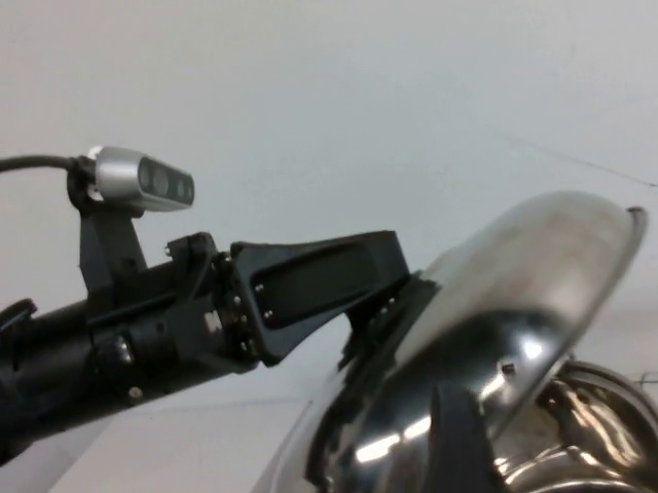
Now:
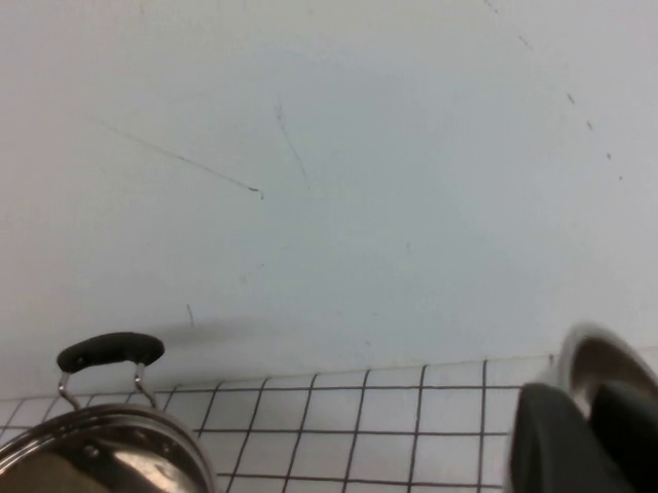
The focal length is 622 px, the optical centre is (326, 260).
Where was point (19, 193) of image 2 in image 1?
[432, 203]
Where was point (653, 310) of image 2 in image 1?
out of view
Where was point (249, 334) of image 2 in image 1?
[617, 319]
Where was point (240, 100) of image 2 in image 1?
[632, 99]
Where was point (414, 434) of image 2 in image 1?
out of view
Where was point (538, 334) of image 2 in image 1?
out of view
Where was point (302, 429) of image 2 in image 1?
out of view
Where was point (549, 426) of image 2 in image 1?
on the gripper
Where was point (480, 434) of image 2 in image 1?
out of view
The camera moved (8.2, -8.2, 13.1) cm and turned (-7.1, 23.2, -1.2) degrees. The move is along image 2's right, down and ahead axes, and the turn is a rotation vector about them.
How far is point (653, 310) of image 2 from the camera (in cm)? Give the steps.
Same point in image 1: out of view, so can't triangulate
Estimated depth ≈ 42.0 cm
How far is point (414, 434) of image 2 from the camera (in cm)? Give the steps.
Same point in image 1: out of view, so can't triangulate
Estimated depth ≈ 47.1 cm
